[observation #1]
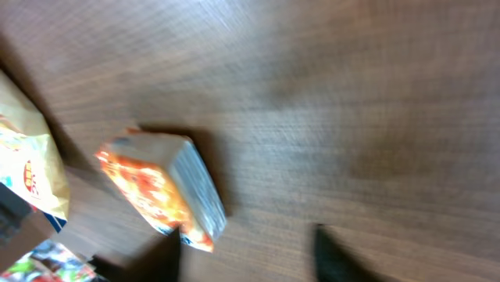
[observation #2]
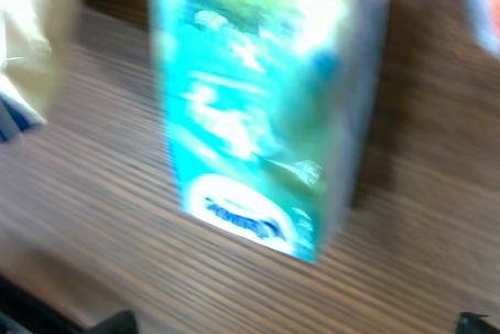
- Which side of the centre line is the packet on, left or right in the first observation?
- left
